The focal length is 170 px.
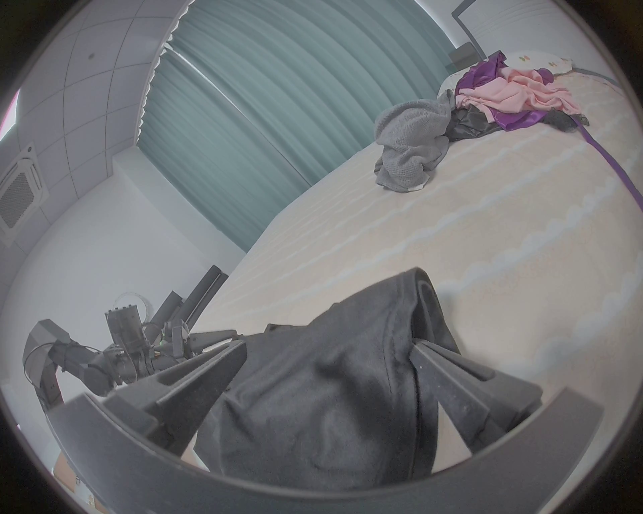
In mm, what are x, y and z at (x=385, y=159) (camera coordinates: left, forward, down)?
(-111, 264, -168)

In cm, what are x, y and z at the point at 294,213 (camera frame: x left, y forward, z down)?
(13.3, 86.0, -21.9)

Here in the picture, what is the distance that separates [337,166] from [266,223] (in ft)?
3.80

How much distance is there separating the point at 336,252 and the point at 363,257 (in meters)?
0.07

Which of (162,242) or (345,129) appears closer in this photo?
(345,129)

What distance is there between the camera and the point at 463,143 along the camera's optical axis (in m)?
0.23

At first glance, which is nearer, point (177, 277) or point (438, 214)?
point (438, 214)

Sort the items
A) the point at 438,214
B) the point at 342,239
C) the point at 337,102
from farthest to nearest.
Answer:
the point at 337,102, the point at 342,239, the point at 438,214

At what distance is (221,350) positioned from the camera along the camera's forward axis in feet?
0.24

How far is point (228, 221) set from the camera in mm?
2259

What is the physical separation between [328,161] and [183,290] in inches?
89.25

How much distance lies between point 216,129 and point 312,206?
1.65 metres

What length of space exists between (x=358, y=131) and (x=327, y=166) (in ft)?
1.36

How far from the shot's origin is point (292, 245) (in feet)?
1.60

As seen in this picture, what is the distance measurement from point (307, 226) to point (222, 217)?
7.309ft

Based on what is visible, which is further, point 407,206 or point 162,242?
point 162,242

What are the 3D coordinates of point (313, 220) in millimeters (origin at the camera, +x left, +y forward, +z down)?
(24, 529, -115)

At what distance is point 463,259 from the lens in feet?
0.40

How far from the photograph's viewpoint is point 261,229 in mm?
2233

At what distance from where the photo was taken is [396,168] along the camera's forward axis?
0.772ft

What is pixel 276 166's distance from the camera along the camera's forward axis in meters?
1.57

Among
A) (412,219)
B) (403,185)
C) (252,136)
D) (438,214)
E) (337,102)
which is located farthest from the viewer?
(252,136)

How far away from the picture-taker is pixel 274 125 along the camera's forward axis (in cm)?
128.0
